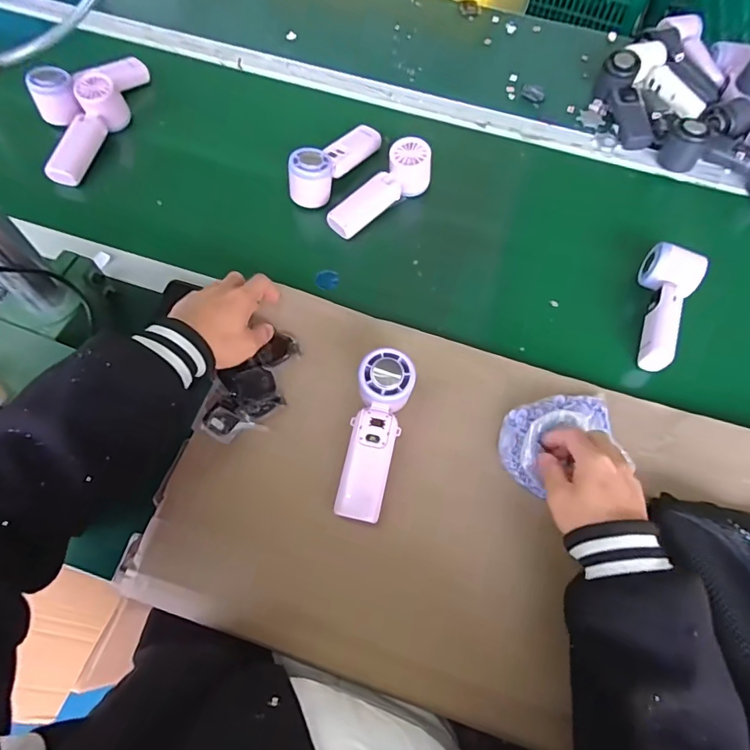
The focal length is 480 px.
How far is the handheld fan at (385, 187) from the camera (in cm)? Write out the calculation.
Opposite edges: (429, 144), (342, 238)
Physical size ≈ 16.9 cm
Size in the image = √((429 - 342)² + (238 - 144)²) = 128 px
Distance = focal length · physical size / size in the image = 480 · 16.9 / 128 = 63.4 cm
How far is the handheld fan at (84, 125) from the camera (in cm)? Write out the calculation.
Opposite edges: (107, 75), (67, 186)
Physical size ≈ 16.1 cm
Size in the image = √((107 - 67)² + (186 - 75)²) = 118 px
Distance = focal length · physical size / size in the image = 480 · 16.1 / 118 = 65.5 cm
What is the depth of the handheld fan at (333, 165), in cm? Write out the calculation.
Opposite edges: (368, 126), (294, 203)
Physical size ≈ 14.6 cm
Size in the image = √((368 - 294)² + (203 - 126)²) = 107 px
Distance = focal length · physical size / size in the image = 480 · 14.6 / 107 = 65.5 cm
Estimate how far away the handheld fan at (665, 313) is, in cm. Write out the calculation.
Opposite edges: (683, 248), (638, 368)
Physical size ≈ 15.4 cm
Size in the image = √((683 - 638)² + (368 - 248)²) = 128 px
Distance = focal length · physical size / size in the image = 480 · 15.4 / 128 = 57.8 cm
